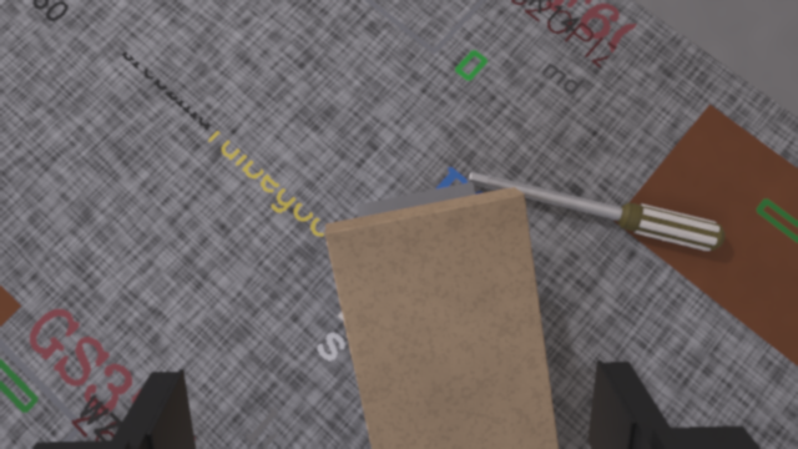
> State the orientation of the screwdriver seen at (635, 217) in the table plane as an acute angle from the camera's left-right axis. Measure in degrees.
15 deg
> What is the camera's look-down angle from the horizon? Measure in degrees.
76 deg
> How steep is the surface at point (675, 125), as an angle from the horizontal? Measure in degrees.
0 deg
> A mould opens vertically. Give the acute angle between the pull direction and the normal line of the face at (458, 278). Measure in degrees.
28 deg
